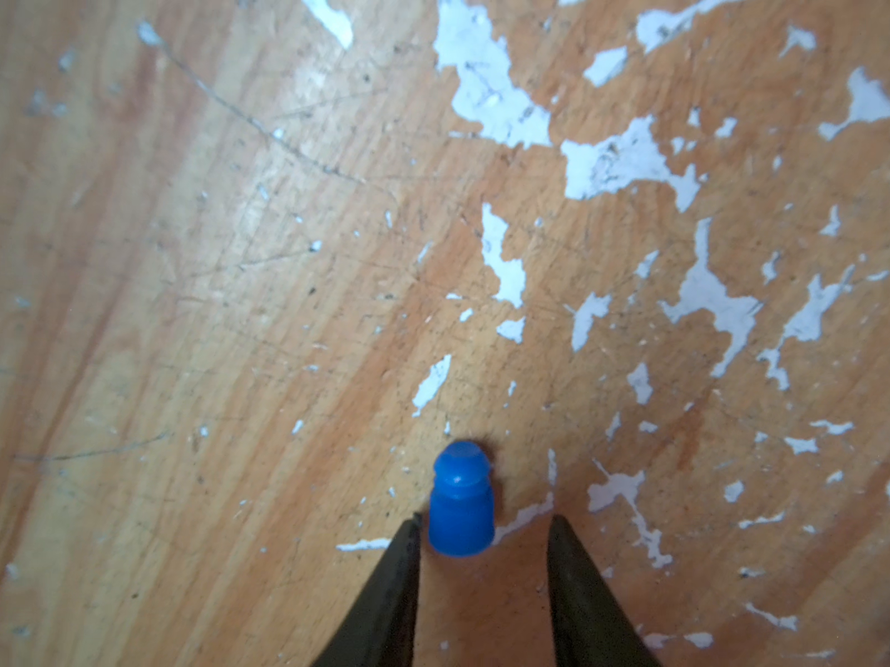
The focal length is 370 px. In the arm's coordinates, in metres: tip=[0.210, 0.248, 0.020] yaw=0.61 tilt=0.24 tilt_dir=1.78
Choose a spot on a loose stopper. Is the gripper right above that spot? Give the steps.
Loose stopper: pixel (460, 508)
Spot straight below the gripper: (487, 538)
Error right in the image ~ -0.007 m
Error up in the image ~ 0.011 m
Image right, in the arm's axes = (cos(yaw), sin(yaw)) = (cos(0.61), sin(0.61)) = (0.820, 0.573)
Image up, in the arm's axes = (-sin(yaw), cos(yaw)) = (-0.573, 0.820)
Move = error right * image right + error up * image up = -0.007 * (0.820, 0.573) + 0.011 * (-0.573, 0.820) = (-0.012, 0.005) m
Goal = tip + move = (0.210, 0.248) + (-0.012, 0.005) = (0.198, 0.253) m
Distance to move = sqrt((-0.012)**2 + 0.005**2) = 0.013 m
Lined up (within 0.02 m)? 0.013 < 0.02, so yes
